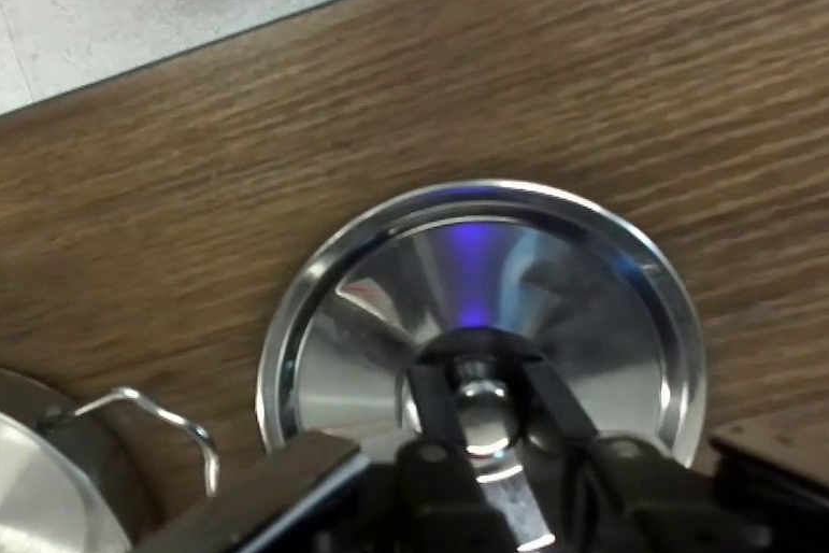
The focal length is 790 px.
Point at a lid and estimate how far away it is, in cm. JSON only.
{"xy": [504, 256], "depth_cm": 16.8}
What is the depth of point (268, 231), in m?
0.175
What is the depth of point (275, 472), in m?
0.121
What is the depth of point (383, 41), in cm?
16.2
